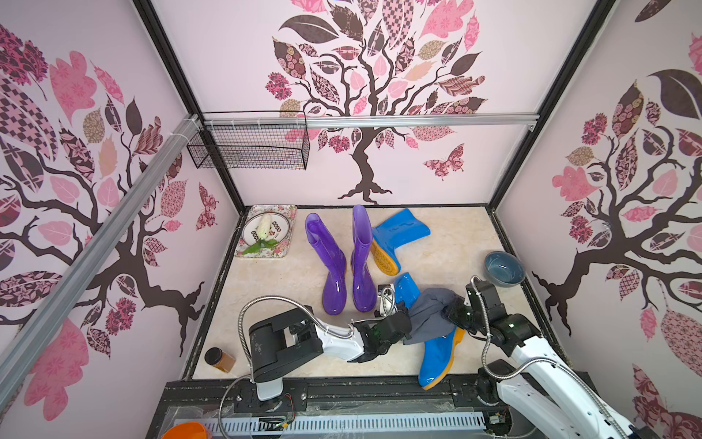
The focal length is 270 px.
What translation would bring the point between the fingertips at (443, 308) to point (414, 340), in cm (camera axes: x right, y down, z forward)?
-9.8, 8.4, -4.3
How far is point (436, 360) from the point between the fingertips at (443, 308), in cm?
15.3
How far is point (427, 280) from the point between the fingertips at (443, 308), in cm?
16.6
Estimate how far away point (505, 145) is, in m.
1.072
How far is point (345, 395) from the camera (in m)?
0.764
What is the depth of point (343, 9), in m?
0.714
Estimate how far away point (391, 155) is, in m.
1.082
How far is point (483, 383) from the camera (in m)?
0.661
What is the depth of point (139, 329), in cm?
66.0
